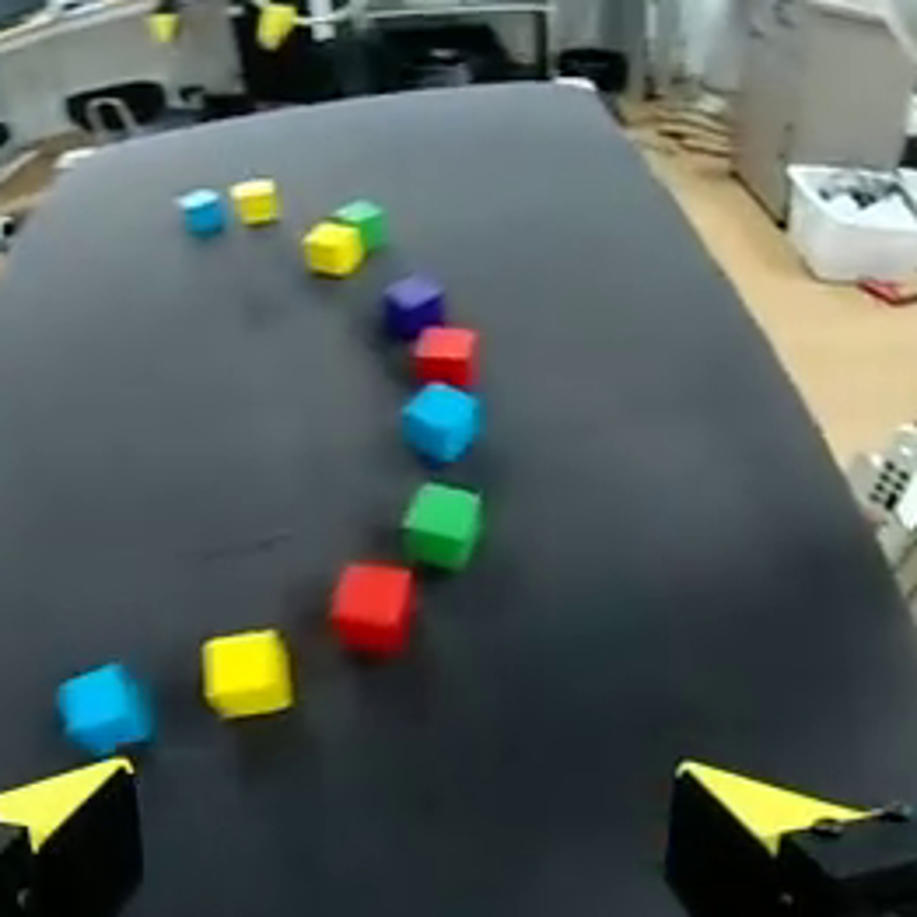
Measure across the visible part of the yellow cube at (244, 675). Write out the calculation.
Real size ≈ 4.0 cm
Opposite edges: (205, 681), (288, 669)
Size in pixels = sqrt((288 - 205)^2 + (681 - 669)^2) = 84 px
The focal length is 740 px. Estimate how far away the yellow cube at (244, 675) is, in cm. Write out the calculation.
Distance = focal length * real size / size in pixels = 740 * 4.0 / 84 = 35.2 cm
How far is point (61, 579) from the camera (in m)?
0.41
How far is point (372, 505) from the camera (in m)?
0.43
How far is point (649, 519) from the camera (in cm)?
40.1
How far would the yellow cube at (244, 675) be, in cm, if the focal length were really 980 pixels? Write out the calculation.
Distance = focal length * real size / size in pixels = 980 * 4.0 / 84 = 46.7 cm
